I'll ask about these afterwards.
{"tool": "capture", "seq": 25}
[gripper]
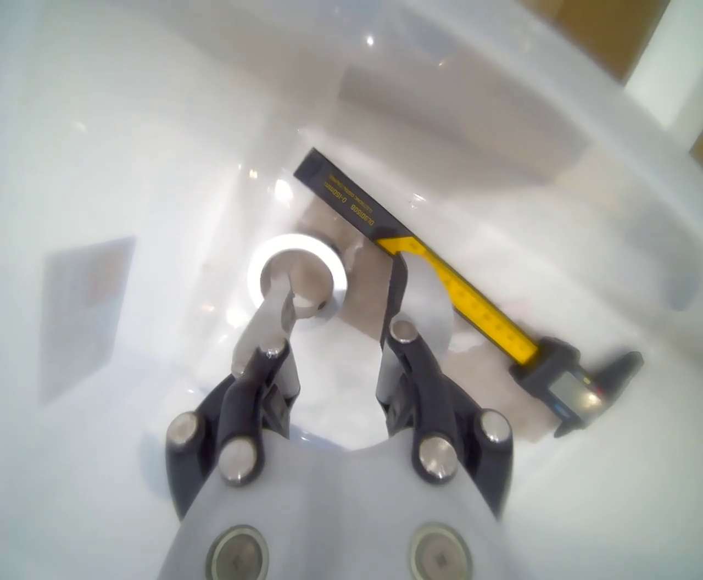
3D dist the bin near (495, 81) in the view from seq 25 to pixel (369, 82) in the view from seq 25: 0.058 m
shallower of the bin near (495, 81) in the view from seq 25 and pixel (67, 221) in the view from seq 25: The bin near (495, 81) in the view from seq 25
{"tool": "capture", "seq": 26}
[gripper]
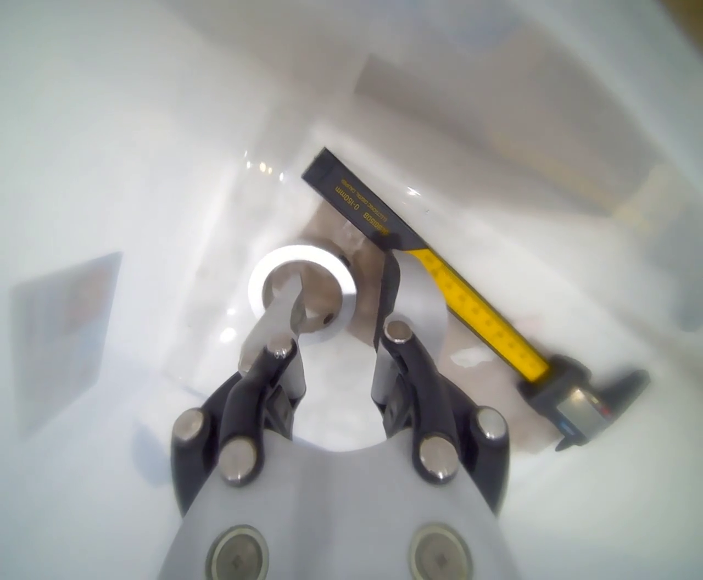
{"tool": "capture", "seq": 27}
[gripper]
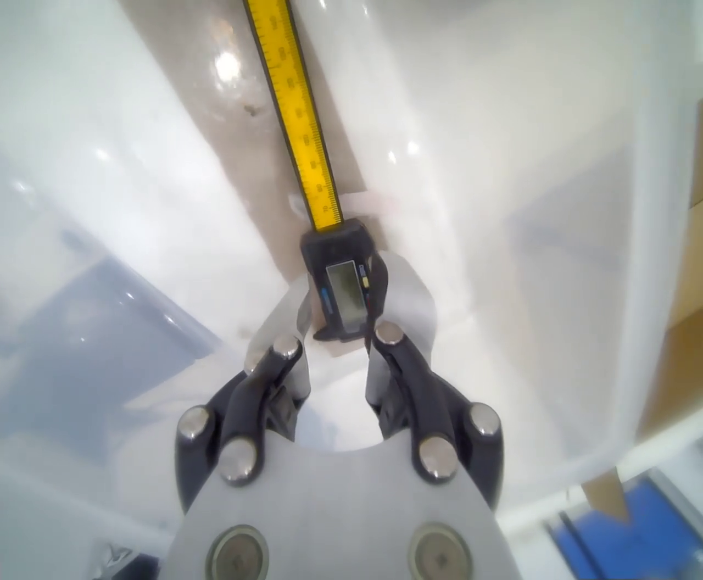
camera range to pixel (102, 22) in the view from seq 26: 0.096 m
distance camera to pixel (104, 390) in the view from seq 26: 0.161 m
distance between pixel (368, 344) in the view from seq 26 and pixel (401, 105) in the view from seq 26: 0.114 m
